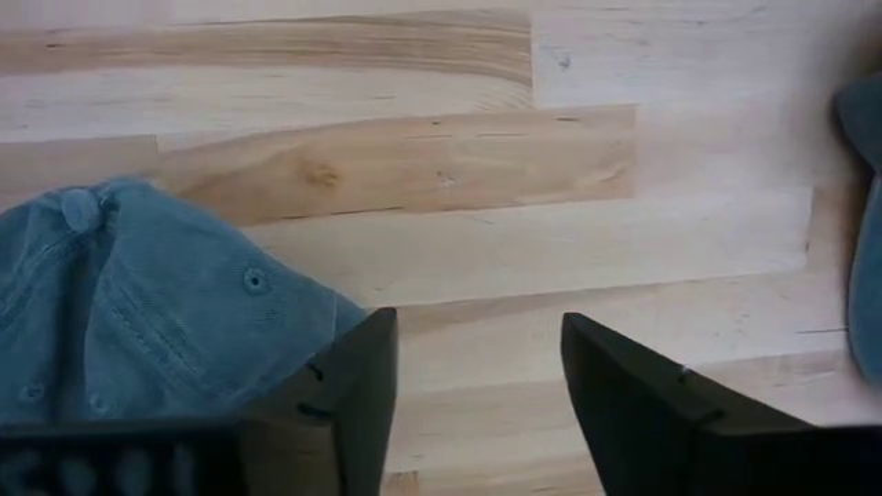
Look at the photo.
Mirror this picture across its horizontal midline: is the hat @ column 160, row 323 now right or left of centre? left
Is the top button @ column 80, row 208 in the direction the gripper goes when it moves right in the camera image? no
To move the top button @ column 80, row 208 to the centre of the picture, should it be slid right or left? right
